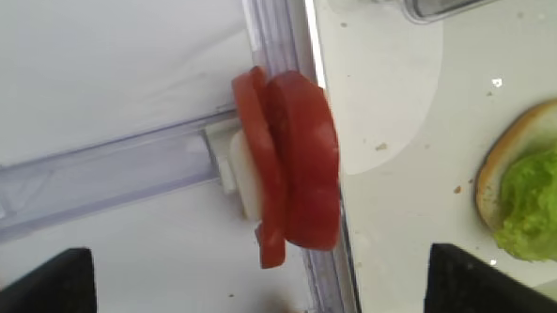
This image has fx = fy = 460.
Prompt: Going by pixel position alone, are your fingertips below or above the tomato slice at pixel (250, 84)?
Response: below

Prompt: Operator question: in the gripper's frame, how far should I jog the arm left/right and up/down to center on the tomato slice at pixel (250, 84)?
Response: left 0.1 in / up 1.4 in

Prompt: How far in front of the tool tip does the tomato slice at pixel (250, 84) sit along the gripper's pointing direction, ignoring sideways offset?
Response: 3.5 in

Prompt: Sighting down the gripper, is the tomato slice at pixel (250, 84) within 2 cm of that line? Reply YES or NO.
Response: NO

